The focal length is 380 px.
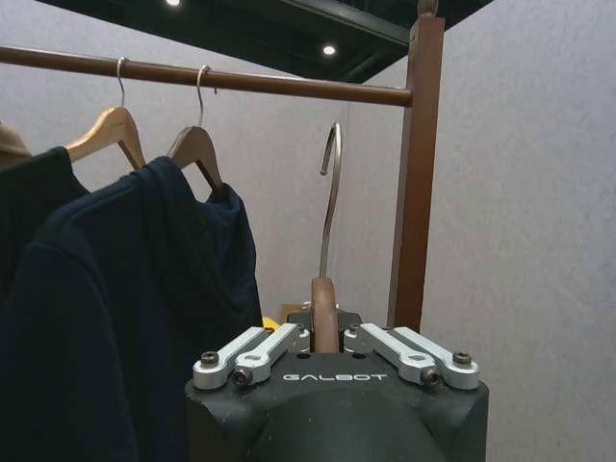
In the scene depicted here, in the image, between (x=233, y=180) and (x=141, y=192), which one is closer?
(x=141, y=192)

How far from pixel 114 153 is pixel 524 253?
176.1 cm

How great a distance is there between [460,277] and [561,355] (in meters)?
0.321

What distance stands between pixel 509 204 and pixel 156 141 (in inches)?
64.74

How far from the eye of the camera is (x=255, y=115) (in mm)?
2177

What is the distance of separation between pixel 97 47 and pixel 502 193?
1.975 metres

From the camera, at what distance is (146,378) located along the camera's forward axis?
14.82 inches

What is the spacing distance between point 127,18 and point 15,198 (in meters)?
5.018

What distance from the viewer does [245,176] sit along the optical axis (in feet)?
7.111

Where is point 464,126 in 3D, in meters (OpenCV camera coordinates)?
(0.502, -0.336, 1.184)

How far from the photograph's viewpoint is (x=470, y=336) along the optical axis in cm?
112.4

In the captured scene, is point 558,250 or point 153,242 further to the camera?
point 558,250

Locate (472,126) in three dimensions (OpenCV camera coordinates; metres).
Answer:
(0.522, -0.333, 1.174)

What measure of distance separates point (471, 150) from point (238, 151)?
134.0 cm

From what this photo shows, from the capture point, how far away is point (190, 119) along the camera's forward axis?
2006mm

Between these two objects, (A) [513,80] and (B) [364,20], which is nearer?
(A) [513,80]

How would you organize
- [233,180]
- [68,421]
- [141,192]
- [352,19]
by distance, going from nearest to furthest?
[68,421] → [141,192] → [233,180] → [352,19]

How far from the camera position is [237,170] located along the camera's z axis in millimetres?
2146

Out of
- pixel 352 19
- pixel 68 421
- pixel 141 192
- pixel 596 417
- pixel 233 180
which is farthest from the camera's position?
pixel 352 19

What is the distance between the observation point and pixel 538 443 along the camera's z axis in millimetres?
980

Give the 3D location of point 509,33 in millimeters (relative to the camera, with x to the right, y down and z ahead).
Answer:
(610, -596, 1118)

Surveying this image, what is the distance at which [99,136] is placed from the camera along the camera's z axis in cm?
46.5

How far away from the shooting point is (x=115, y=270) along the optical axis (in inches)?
13.72
